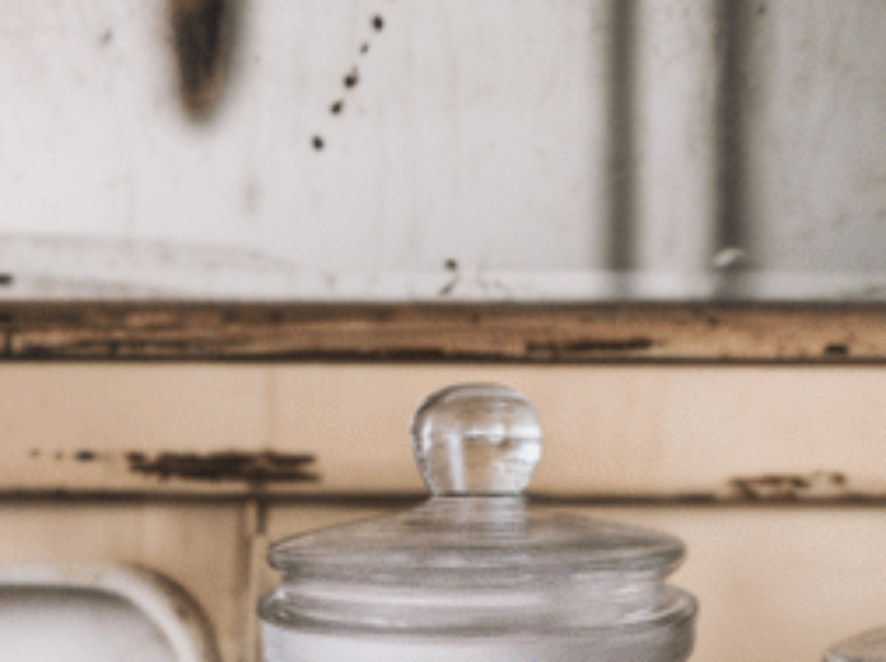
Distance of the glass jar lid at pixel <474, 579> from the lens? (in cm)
It's 55.9 cm away.
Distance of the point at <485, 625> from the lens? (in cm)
It's 55.6 cm away.
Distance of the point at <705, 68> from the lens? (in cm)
It's 68.7 cm away.
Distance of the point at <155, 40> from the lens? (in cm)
It's 68.3 cm away.
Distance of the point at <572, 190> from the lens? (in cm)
It's 68.7 cm away.
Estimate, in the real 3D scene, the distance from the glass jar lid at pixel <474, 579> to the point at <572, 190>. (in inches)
My estimate is 6.1 in.
